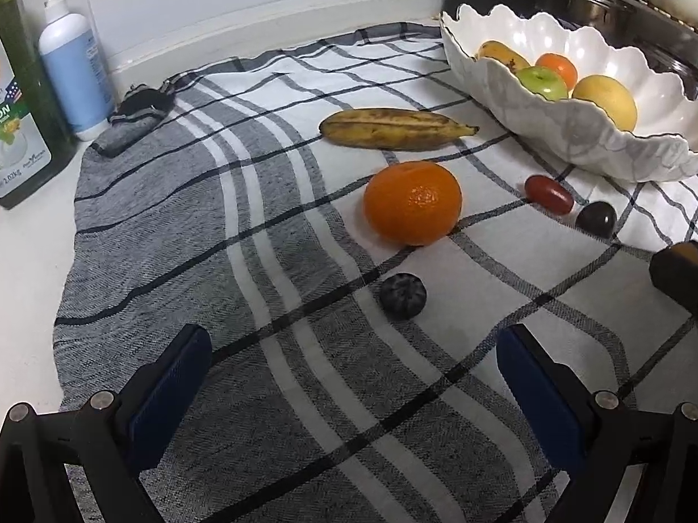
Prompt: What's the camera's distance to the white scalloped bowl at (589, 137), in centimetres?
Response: 16.6 centimetres.

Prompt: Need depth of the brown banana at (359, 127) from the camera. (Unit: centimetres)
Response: I'd estimate 22.3 centimetres.

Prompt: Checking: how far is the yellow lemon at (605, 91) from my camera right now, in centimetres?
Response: Maybe 20.1 centimetres.

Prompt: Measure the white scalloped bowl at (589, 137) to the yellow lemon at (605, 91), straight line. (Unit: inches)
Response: About 3.2 inches.

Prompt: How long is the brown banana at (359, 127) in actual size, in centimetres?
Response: Estimated 10.6 centimetres.

